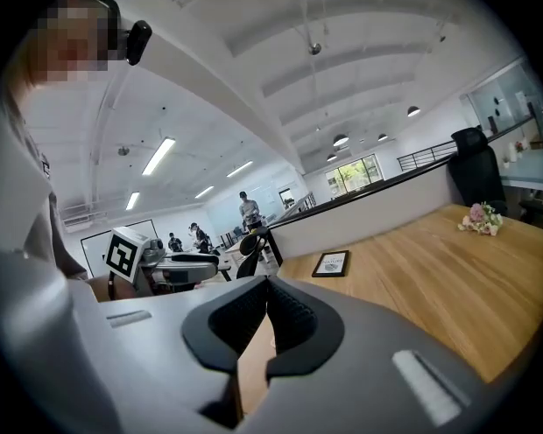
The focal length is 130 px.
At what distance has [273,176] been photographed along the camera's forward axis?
5.769 meters

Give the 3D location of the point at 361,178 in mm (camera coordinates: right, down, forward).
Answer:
(4457, -1916, 5709)

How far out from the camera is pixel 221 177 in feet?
20.680

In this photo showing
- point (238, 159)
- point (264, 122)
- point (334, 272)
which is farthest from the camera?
point (238, 159)

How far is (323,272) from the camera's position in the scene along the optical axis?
0.570 m

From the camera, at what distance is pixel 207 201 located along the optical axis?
6.496 metres

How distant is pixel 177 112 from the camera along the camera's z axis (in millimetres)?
2022

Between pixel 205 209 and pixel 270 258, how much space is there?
5.210m

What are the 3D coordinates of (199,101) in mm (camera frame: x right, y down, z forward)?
(-1538, -2467, 2050)

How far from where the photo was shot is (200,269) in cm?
18.9

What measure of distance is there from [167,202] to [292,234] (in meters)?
6.723

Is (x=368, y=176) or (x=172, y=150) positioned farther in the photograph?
(x=368, y=176)

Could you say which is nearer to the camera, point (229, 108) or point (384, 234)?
point (384, 234)

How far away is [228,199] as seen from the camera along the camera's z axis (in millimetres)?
6223

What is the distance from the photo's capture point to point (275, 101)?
9.334 feet

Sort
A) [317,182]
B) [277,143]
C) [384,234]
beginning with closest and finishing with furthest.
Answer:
[384,234]
[277,143]
[317,182]

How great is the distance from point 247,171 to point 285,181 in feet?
6.532

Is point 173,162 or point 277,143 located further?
point 173,162

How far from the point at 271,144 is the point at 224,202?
466.2 cm

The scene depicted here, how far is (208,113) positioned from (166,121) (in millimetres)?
983

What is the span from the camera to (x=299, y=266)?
740mm

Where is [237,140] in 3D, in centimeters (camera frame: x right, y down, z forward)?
(-118.8, -270.2, 420.4)

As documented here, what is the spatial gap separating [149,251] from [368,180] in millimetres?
7644
